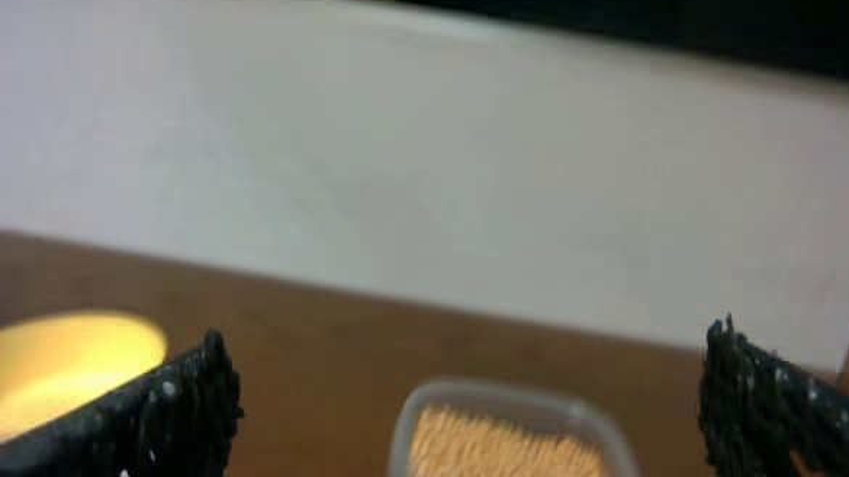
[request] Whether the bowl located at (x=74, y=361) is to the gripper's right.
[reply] no
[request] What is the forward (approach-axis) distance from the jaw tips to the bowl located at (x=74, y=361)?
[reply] 179 millimeters
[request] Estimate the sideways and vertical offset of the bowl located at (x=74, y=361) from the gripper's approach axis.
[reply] 270 millimeters left, 158 millimeters down
